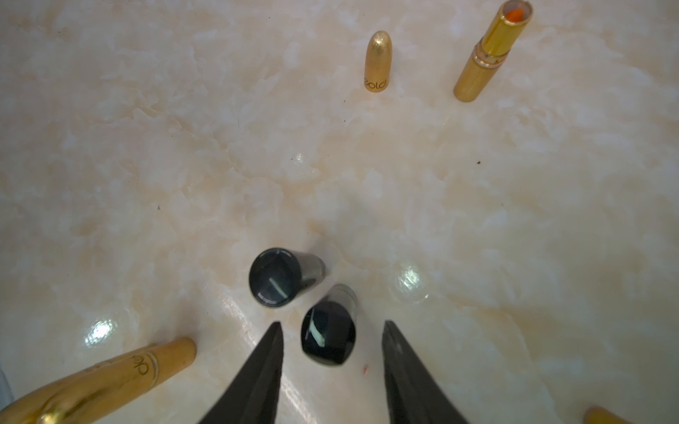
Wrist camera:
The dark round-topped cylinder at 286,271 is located 3.4 centimeters from the end effector's fingertips.
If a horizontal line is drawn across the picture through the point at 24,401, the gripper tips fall above it.
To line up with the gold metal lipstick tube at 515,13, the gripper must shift right.
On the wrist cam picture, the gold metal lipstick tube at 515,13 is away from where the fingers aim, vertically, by 11.5 centimeters up.
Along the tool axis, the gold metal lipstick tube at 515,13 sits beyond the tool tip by 8.9 centimeters.
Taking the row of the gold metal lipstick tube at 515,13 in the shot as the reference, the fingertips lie below it.
